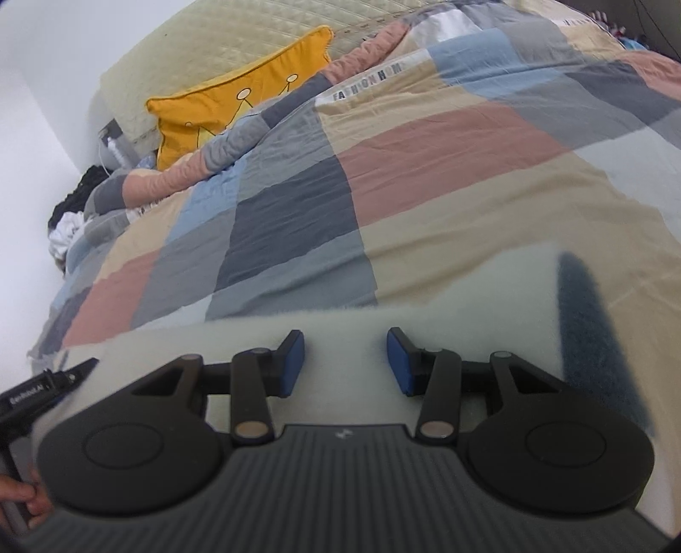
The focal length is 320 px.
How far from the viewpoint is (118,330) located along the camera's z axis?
358mm

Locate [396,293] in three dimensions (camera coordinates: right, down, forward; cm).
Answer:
(3.6, 2.0, 21.4)

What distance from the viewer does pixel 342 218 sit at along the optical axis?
313 mm

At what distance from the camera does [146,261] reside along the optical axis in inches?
18.54

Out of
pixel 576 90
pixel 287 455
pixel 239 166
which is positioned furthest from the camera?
pixel 239 166

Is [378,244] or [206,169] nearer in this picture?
[378,244]

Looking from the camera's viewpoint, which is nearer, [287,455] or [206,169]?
[287,455]

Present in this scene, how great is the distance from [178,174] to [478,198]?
2.124ft

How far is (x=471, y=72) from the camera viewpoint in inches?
18.41

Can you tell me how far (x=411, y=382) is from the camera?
9.3 cm

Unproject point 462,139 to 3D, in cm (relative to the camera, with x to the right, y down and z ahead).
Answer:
(14.1, -15.1, 33.9)

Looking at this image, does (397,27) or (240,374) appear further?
(397,27)

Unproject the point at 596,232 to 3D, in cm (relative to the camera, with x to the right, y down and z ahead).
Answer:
(18.7, -2.4, 17.9)

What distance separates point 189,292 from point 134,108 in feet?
3.565

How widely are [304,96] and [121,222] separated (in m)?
0.544

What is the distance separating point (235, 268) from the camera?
0.332 metres

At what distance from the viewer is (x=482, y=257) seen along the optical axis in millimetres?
209

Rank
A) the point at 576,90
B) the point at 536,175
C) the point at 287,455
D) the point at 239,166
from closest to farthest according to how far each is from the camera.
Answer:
the point at 287,455 → the point at 536,175 → the point at 576,90 → the point at 239,166

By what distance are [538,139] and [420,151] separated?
0.473 feet

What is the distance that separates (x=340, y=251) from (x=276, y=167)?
0.281m

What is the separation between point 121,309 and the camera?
0.397 meters

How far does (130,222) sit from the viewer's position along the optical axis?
0.650 metres

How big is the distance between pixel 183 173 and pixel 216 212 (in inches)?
10.34
